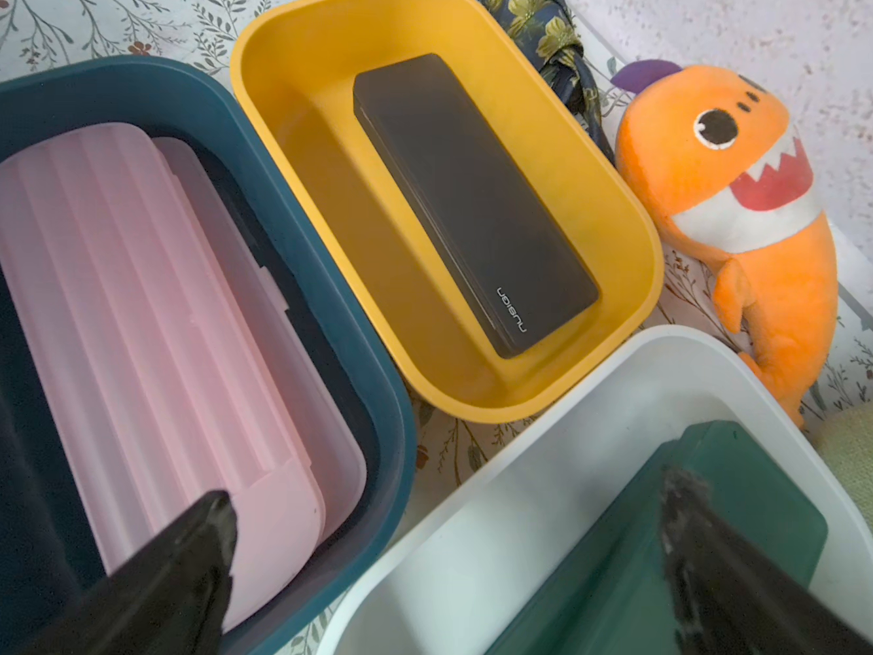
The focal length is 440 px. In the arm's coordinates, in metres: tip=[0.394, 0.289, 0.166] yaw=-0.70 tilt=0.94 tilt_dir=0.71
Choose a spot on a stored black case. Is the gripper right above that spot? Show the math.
Stored black case: at (469, 201)
Spot straight below the gripper: (403, 510)
Gap right in the image: about 0.037 m
Gap up in the image: about 0.158 m
Image right, in the arm's axes = (cos(yaw), sin(yaw)) = (cos(-0.70), sin(-0.70)) = (0.765, -0.644)
Image up, in the arm's axes = (-sin(yaw), cos(yaw)) = (0.644, 0.765)
Move = gap right * image right + gap up * image up = 0.037 * (0.765, -0.644) + 0.158 * (0.644, 0.765) = (0.130, 0.097) m
Target = tip + move = (0.394, 0.289) + (0.130, 0.097) = (0.524, 0.386) m
Length of the move = sqrt(0.130^2 + 0.097^2) = 0.162 m
Lined up (within 0.02 m)? 0.162 >= 0.02, so no
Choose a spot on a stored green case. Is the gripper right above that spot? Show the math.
Stored green case: at (777, 495)
Spot straight below the gripper: (403, 510)
Gap right in the image: about 0.188 m
Gap up in the image: about 0.008 m
Image right, in the arm's axes = (cos(yaw), sin(yaw)) = (cos(-0.70), sin(-0.70)) = (0.765, -0.644)
Image up, in the arm's axes = (-sin(yaw), cos(yaw)) = (0.644, 0.765)
Move = gap right * image right + gap up * image up = 0.188 * (0.765, -0.644) + 0.008 * (0.644, 0.765) = (0.149, -0.115) m
Target = tip + move = (0.394, 0.289) + (0.149, -0.115) = (0.543, 0.174) m
Length of the move = sqrt(0.149^2 + (-0.115)^2) = 0.188 m
Lined up (within 0.02 m)? 0.188 >= 0.02, so no
